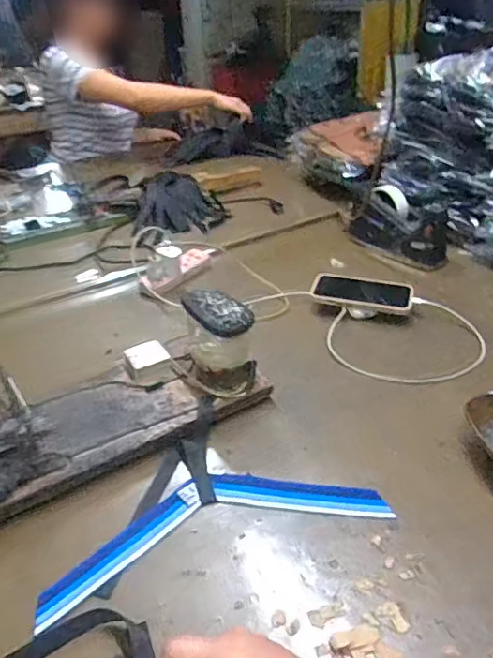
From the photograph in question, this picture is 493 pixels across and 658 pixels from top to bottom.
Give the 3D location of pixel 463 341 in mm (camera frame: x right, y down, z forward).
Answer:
(314, 18, 762)

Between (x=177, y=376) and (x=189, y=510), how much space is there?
18.7 centimetres

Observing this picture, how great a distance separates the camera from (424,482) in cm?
55.4

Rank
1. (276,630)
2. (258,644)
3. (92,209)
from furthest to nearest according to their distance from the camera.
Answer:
(92,209), (276,630), (258,644)

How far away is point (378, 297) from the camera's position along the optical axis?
0.845 m

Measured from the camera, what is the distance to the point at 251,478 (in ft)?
1.863

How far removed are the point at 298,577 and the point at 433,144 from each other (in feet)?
2.783

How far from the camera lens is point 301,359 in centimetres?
74.1

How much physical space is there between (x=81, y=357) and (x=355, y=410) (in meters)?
0.402

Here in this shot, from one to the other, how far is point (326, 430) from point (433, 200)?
2.072 feet

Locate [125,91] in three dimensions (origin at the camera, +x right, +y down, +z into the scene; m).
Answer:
(-0.373, -0.731, 1.617)

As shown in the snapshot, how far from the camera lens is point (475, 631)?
426mm

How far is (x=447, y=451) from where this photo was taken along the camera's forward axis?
1.928ft

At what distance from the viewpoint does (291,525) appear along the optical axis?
512 millimetres

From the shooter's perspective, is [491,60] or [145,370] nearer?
[145,370]

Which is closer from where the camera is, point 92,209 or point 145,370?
point 145,370

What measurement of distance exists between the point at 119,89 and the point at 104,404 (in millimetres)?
1297

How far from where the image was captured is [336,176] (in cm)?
118.4

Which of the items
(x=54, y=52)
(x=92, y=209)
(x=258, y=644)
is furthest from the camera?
(x=54, y=52)

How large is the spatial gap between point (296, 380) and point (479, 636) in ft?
1.163

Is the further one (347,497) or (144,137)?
(144,137)

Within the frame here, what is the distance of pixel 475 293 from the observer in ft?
3.156

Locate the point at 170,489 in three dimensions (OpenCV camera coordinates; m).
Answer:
(-0.082, 0.172, 0.561)
